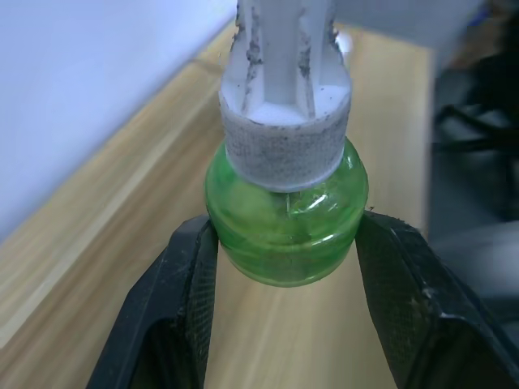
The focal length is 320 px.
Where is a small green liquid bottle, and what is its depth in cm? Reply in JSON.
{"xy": [285, 239], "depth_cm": 7.5}
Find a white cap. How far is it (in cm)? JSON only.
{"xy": [285, 92], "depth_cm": 5.6}
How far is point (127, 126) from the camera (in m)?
0.317
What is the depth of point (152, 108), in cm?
33.9
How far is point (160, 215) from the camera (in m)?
0.252
